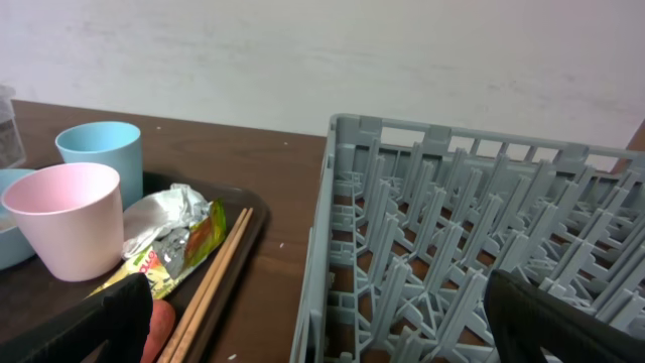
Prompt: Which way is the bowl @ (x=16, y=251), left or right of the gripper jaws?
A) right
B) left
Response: B)

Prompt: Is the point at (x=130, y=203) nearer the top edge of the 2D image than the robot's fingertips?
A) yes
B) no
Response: A)

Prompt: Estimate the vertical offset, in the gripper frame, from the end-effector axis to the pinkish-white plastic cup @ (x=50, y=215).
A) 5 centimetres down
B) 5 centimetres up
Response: A)

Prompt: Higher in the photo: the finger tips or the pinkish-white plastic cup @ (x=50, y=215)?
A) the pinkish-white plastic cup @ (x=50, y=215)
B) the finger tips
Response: A)

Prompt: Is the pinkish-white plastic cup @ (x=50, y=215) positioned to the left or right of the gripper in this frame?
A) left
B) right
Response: A)

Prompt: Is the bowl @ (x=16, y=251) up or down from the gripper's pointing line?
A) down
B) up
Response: A)

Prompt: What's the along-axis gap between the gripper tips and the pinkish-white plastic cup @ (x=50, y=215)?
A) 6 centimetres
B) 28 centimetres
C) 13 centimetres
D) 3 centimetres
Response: C)

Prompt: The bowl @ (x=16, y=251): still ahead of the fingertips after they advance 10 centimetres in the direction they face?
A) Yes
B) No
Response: A)

